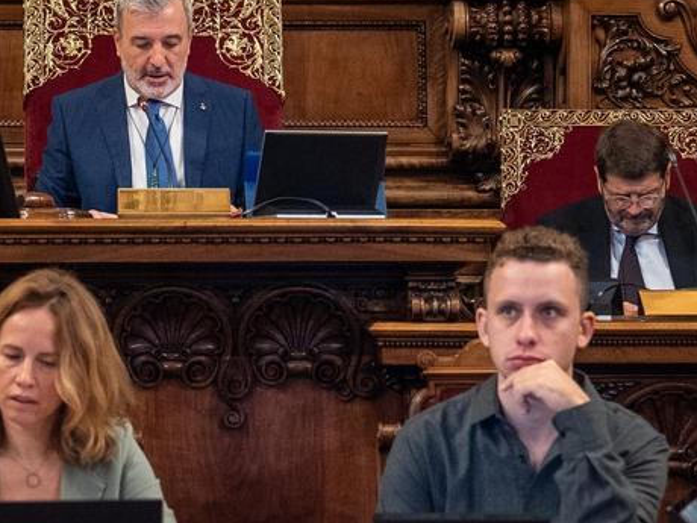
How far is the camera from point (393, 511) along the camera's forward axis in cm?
350

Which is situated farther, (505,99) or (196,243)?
(505,99)

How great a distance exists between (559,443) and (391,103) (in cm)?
346

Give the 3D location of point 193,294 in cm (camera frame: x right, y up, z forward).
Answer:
(-32, -7, 433)

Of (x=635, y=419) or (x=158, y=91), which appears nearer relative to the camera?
(x=635, y=419)

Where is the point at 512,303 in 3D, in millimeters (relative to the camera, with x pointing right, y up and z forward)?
(266, -68, 3456)

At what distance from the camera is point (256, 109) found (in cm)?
600

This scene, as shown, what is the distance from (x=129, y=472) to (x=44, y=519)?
80 centimetres

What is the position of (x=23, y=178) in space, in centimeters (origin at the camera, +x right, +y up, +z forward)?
(-99, 25, 636)

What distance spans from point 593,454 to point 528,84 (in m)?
3.54

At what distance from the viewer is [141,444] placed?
429 cm

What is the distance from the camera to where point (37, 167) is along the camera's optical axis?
233 inches

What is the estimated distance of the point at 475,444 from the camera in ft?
11.5

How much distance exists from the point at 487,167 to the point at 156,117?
1.35 metres

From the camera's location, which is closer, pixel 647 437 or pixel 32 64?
pixel 647 437

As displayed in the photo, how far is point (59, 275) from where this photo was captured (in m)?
3.42

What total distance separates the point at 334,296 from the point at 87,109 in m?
1.53

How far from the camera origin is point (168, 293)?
4335mm

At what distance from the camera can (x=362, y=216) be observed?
4484 millimetres

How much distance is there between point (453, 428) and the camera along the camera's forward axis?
3.54 meters

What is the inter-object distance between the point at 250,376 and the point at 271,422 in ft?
0.34

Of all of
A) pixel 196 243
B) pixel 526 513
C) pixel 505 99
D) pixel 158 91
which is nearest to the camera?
pixel 526 513

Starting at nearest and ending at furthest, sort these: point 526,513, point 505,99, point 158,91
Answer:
point 526,513 < point 158,91 < point 505,99
